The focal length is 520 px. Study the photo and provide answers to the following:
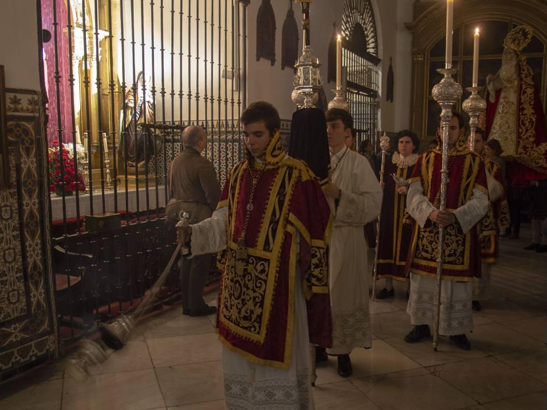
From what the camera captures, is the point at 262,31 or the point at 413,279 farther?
the point at 262,31

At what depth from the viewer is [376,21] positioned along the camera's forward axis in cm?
1077

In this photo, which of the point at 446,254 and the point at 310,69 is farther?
the point at 446,254

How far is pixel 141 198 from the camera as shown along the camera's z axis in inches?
228

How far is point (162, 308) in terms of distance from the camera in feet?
15.3

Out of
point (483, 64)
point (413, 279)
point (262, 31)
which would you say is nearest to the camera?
point (413, 279)

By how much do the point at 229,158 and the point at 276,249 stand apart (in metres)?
3.78

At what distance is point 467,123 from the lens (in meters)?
10.2

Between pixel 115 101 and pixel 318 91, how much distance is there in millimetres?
5286

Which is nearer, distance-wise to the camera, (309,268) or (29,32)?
(309,268)

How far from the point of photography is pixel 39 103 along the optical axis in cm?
328

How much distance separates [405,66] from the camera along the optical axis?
11.9 m

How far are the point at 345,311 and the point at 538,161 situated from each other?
143 inches

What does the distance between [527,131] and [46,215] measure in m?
4.89

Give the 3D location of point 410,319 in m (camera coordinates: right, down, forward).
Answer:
(1.09, 0.91, 4.15)

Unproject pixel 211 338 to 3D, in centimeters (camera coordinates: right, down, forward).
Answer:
(-47, 101, 393)

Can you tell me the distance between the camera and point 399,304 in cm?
483

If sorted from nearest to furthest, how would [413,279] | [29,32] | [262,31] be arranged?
[29,32], [413,279], [262,31]

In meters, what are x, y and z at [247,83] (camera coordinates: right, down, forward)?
(-0.30, -1.39, 5.97)

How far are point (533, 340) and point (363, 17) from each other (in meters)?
7.79

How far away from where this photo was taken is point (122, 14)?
3.94 m

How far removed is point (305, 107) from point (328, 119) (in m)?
0.59

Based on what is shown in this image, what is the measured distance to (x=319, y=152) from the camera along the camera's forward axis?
2.60 meters
